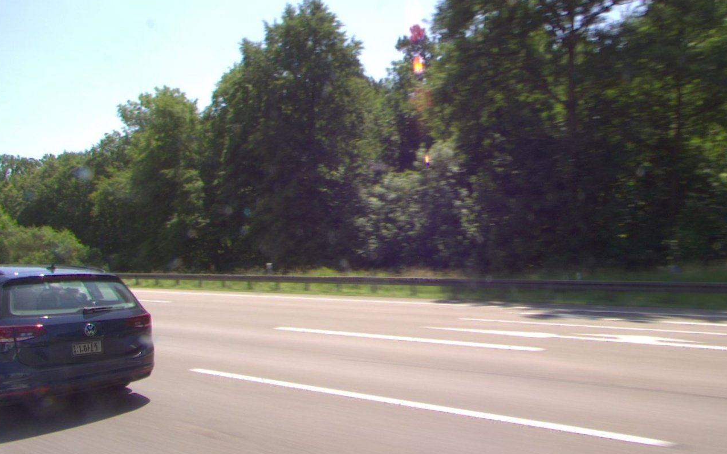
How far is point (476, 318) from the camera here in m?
13.8

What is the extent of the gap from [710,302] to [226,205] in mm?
37032

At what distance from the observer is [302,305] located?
61.2ft

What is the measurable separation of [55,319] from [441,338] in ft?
23.6

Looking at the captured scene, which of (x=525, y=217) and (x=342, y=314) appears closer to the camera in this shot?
(x=342, y=314)

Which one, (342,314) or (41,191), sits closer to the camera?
(342,314)

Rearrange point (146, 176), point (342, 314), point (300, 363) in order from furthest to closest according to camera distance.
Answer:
point (146, 176)
point (342, 314)
point (300, 363)

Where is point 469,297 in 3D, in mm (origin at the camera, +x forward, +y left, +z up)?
(21312, -4137, -2612)

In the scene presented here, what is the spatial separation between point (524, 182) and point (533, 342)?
21.1 m

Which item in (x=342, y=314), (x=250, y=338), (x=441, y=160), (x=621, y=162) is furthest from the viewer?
(x=441, y=160)

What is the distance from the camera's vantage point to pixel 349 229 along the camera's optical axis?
128 feet

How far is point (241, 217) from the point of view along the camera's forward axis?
47.6 m

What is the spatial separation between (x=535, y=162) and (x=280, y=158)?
61.2ft

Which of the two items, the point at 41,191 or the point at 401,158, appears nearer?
the point at 401,158

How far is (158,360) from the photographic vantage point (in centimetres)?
504

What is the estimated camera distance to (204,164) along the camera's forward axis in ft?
170

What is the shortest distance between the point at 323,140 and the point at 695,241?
34659 mm

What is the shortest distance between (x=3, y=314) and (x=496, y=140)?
1170 inches

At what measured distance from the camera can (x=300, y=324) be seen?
1326cm

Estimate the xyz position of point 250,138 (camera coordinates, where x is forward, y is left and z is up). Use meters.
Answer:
(41.04, 7.82, 5.92)

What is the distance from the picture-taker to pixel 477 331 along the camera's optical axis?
11.4 metres

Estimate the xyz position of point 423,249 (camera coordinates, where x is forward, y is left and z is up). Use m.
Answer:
(34.46, -3.75, -1.31)

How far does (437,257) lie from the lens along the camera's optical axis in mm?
33154
